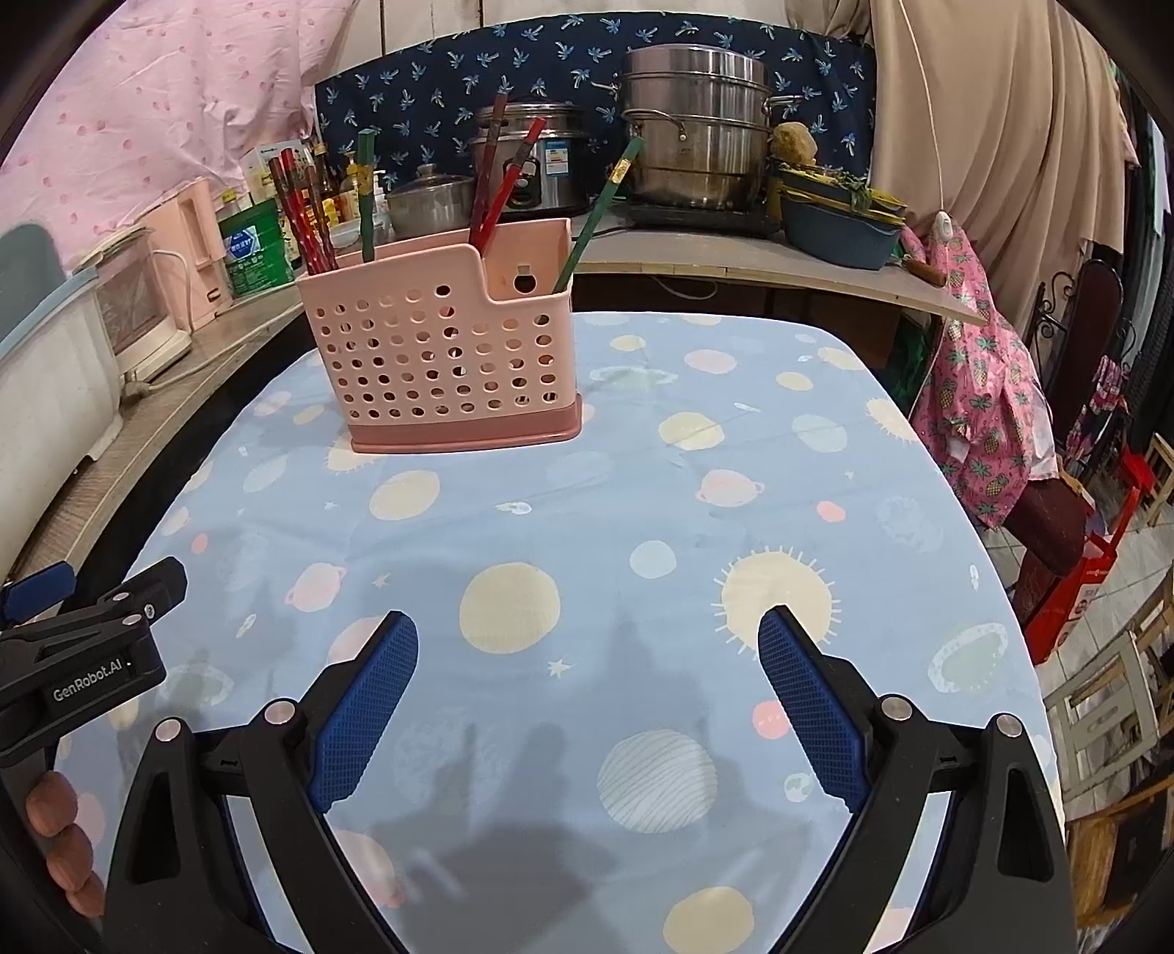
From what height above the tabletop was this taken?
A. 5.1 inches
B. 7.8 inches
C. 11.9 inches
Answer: B. 7.8 inches
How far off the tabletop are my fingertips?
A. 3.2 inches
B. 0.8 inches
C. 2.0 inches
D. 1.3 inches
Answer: A. 3.2 inches
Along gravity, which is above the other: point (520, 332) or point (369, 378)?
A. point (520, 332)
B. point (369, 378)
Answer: A. point (520, 332)
